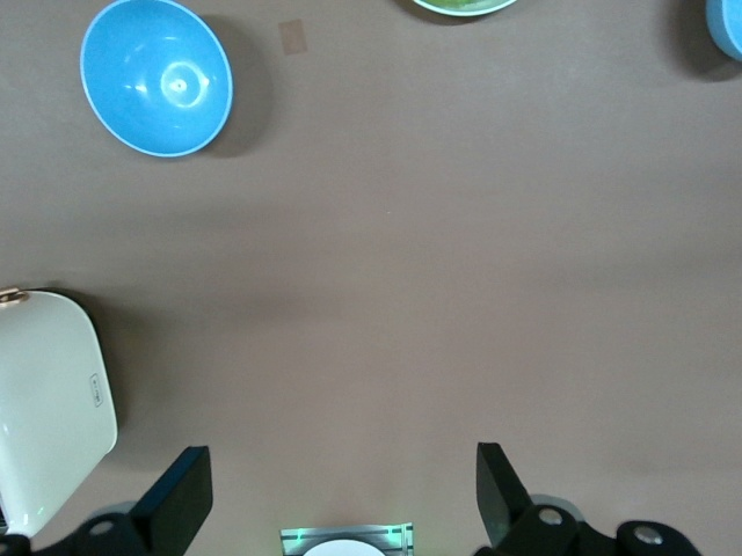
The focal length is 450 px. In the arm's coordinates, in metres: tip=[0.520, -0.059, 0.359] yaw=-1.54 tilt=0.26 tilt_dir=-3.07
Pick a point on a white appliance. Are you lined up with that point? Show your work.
White appliance: pixel (58, 417)
Spot straight below the gripper: (361, 227)
Gap right in the picture ≈ -0.319 m
Gap up in the picture ≈ -0.170 m
Picture right, in the arm's axes = (cos(yaw), sin(yaw)) = (cos(-1.54), sin(-1.54)) = (0.031, -1.000)
Picture up, in the arm's axes = (-sin(yaw), cos(yaw)) = (1.000, 0.031)
Move = gap right * picture right + gap up * picture up = -0.319 * (0.031, -1.000) + (-0.170) * (1.000, 0.031) = (-0.180, 0.314) m
Target = tip + move = (0.520, -0.059) + (-0.180, 0.314) = (0.340, 0.255) m
Length of the move = sqrt((-0.180)^2 + 0.314^2) = 0.362 m
Lined up (within 0.02 m)? 0.362 >= 0.02, so no
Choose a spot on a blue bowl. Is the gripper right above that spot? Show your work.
Blue bowl: pixel (155, 72)
Spot straight below the gripper: (361, 227)
Gap right in the picture ≈ -0.198 m
Gap up in the picture ≈ 0.164 m
Picture right, in the arm's axes = (cos(yaw), sin(yaw)) = (cos(-1.54), sin(-1.54)) = (0.031, -1.000)
Picture up, in the arm's axes = (-sin(yaw), cos(yaw)) = (1.000, 0.031)
Move = gap right * picture right + gap up * picture up = -0.198 * (0.031, -1.000) + 0.164 * (1.000, 0.031) = (0.158, 0.203) m
Target = tip + move = (0.520, -0.059) + (0.158, 0.203) = (0.678, 0.144) m
Length of the move = sqrt(0.158^2 + 0.203^2) = 0.257 m
Lined up (within 0.02 m)? 0.257 >= 0.02, so no
